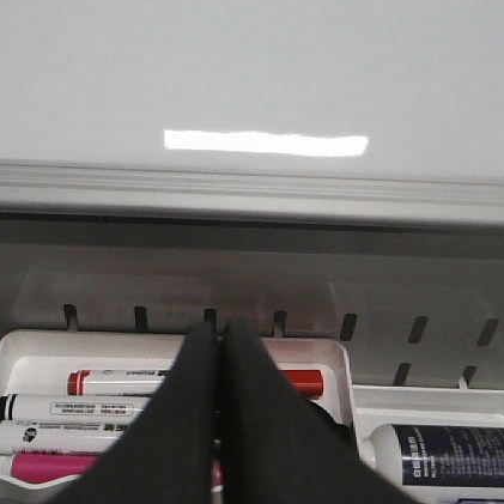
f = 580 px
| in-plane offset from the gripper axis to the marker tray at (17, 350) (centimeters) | left: 11.9 / down: 12.9 |
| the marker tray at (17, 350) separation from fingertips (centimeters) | 26.2 |
